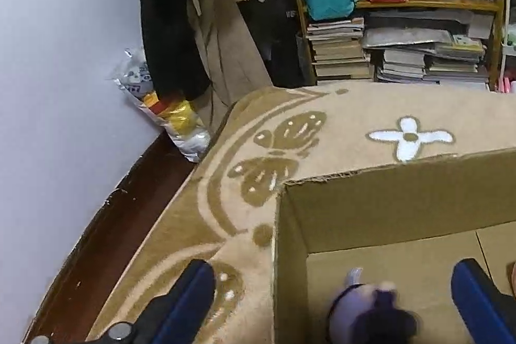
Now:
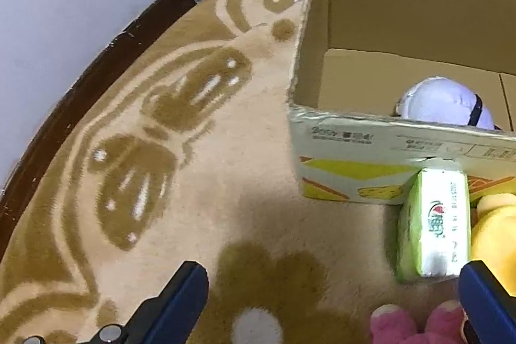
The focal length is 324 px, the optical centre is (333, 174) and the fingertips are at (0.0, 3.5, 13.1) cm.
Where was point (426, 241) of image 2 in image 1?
out of view
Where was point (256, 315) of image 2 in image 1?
out of view
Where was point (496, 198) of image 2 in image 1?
out of view
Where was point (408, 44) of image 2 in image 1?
[383, 234]
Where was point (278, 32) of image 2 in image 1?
[259, 240]
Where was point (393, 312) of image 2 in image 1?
out of view
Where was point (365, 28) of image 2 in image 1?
[338, 235]
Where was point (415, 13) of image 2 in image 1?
[381, 215]
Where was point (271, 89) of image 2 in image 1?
[264, 305]
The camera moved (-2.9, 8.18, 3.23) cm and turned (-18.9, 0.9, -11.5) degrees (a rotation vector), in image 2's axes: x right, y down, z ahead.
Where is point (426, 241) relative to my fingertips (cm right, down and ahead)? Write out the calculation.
Same point in image 1: out of view, so can't triangulate
Depth by eye ~ 14.5 cm
Right of the camera ~ 4.3 cm
Down from the camera ~ 3.2 cm
Offset = (right, down, depth) - fingertips = (4.3, 3.2, 14.5) - (0.0, 3.5, 13.1) = (4.3, -0.3, 1.4) cm
If I closed now, would that point be between the fingertips? maybe
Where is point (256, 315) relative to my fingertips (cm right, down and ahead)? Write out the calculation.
Same point in image 1: out of view, so can't triangulate
Depth by eye ~ 18.7 cm
Right of the camera ~ -4.9 cm
Down from the camera ~ 9.0 cm
Offset = (right, down, depth) - fingertips = (-4.9, 9.0, 18.7) - (0.0, 3.5, 13.1) = (-4.9, 5.5, 5.6) cm
If I closed now, would that point be between the fingertips? no
